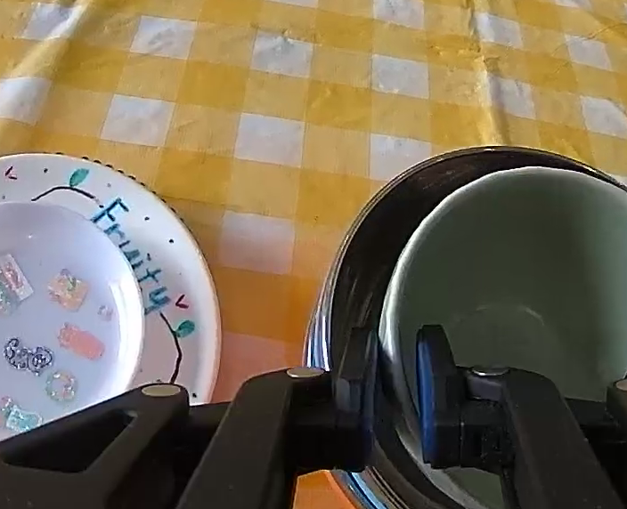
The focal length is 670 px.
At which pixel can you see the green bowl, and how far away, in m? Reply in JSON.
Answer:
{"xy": [549, 277], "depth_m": 0.176}

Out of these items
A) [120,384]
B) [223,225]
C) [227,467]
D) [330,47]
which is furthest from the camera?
[330,47]

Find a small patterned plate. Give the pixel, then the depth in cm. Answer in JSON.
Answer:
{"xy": [15, 312], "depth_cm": 21.6}

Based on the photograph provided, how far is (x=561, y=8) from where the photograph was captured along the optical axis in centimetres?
37.6

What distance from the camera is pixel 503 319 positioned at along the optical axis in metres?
0.178

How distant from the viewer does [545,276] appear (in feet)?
0.577

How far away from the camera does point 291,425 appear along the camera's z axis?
97 mm

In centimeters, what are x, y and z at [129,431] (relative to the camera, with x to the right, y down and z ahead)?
(-2.5, 2.4, 8.6)

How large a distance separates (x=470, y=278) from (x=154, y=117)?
0.564 ft

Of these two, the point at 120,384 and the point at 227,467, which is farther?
the point at 120,384

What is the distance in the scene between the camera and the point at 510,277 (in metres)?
0.176

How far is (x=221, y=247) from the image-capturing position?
0.259 meters

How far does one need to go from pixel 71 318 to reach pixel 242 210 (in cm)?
8.5

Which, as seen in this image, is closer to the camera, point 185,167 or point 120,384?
point 120,384

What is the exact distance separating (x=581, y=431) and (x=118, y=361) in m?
0.166

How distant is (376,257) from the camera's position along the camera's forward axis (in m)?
0.163

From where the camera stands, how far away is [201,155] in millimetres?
279

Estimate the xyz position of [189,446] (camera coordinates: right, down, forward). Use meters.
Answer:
(-0.018, 0.028, 0.093)

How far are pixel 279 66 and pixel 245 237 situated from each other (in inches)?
3.79
